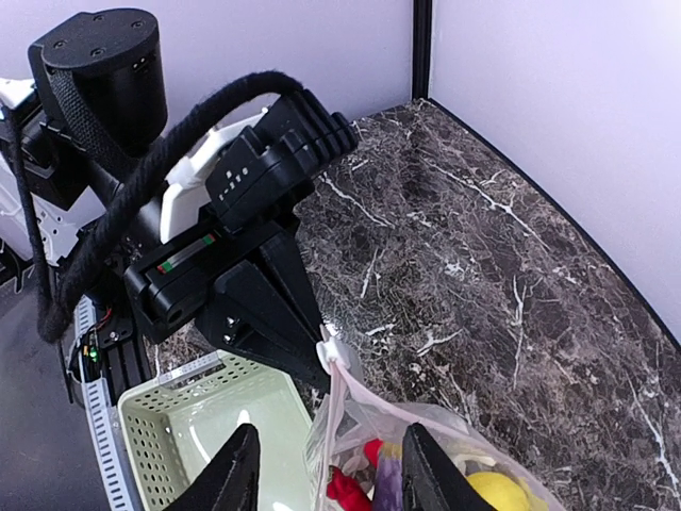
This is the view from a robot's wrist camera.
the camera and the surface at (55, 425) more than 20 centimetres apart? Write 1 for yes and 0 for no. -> 1
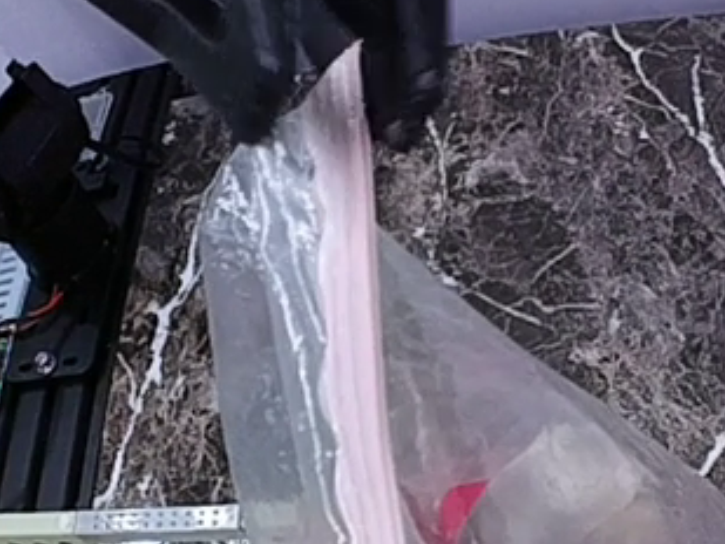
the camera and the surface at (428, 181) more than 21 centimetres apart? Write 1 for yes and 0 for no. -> 1
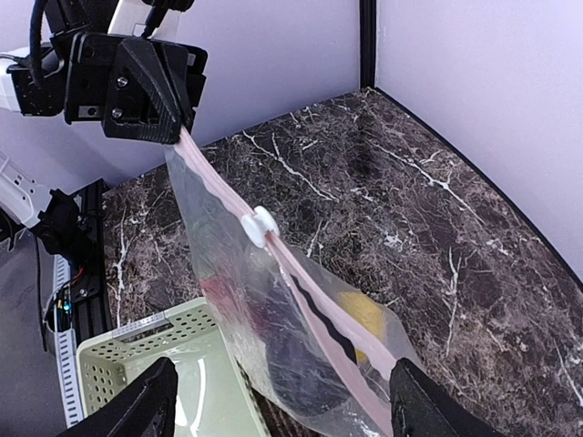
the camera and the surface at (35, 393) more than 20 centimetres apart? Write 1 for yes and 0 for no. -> 1
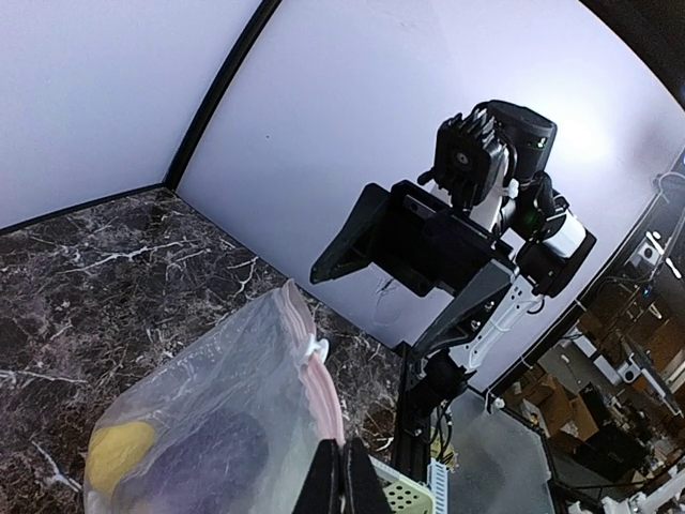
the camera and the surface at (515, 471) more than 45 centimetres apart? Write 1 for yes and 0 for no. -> 1
